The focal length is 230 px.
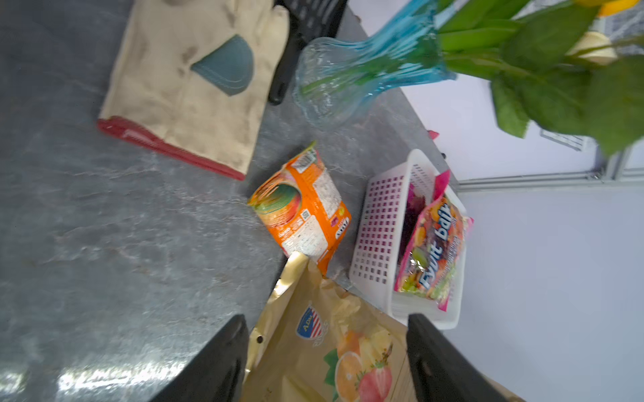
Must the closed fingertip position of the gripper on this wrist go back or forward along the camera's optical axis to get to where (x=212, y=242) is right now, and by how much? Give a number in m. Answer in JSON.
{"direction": "forward", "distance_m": 0.155}

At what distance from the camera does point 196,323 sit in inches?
9.40

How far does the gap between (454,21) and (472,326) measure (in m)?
0.857

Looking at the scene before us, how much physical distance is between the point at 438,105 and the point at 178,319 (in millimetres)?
670

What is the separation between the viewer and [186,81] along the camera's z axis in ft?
0.733

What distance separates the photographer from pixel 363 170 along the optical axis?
449 millimetres

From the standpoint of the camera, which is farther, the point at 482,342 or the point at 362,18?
the point at 482,342

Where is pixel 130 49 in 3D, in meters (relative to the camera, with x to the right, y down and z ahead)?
(-0.167, -0.120, 0.194)

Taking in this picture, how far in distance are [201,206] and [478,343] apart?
0.887 m

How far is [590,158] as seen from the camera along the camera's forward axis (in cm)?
64.1

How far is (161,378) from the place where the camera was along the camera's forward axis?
0.217 metres

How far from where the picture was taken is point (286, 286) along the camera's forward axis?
0.974 feet

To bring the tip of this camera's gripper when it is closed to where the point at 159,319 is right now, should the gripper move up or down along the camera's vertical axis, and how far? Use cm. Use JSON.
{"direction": "down", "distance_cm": 5.8}

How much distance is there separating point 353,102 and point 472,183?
796 mm

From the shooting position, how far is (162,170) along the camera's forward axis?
0.719 feet

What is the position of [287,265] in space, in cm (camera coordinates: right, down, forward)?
(-5.0, 8.4, 30.0)

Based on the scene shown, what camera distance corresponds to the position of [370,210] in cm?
40.9

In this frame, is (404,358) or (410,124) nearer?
(404,358)

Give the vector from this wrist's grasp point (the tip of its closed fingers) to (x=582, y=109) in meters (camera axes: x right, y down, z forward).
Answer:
(0.161, -0.103, 0.046)

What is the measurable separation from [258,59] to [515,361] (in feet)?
3.134

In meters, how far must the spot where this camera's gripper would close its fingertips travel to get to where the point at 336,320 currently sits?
0.164

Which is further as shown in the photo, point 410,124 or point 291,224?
point 410,124

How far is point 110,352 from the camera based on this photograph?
0.631 feet

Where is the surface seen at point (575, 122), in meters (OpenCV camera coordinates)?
(0.162, -0.046, 0.146)

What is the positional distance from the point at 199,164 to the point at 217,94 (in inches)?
2.93

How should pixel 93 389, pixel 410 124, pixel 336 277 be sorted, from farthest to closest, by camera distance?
pixel 410 124 > pixel 336 277 > pixel 93 389

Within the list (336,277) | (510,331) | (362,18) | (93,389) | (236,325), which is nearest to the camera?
(236,325)
